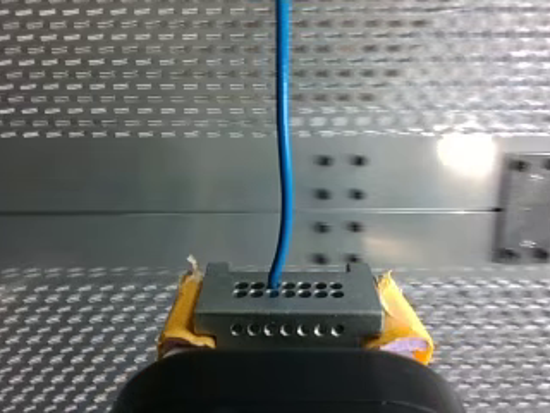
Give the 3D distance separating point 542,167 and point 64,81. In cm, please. 42.1
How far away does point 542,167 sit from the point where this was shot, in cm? 45.4
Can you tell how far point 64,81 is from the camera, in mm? 451
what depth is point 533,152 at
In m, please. 0.455
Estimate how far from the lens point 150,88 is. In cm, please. 45.1
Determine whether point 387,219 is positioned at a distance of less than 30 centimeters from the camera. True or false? False
